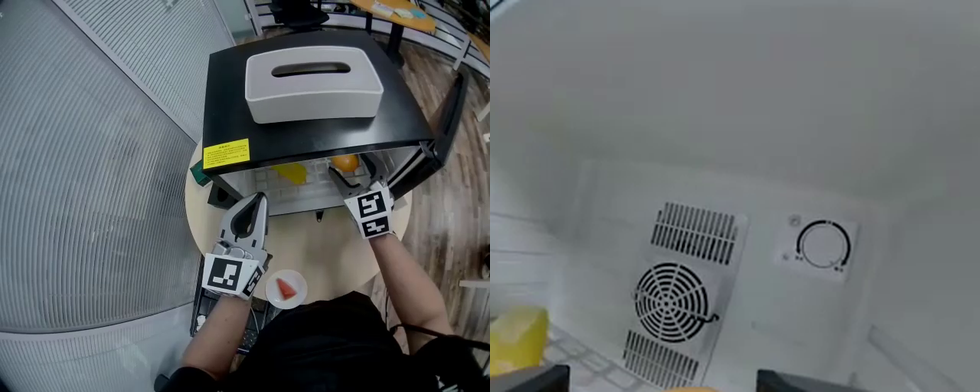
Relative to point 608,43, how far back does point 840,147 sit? 5.0 centimeters
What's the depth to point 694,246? 25.1 centimeters
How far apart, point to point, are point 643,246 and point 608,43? 20.8 centimeters
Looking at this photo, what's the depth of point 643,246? 26.2 centimeters
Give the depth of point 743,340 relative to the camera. 21.9 centimeters
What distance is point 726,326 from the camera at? 22.5 centimeters
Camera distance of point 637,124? 18.9 centimeters
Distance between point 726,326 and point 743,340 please 2.1 centimeters
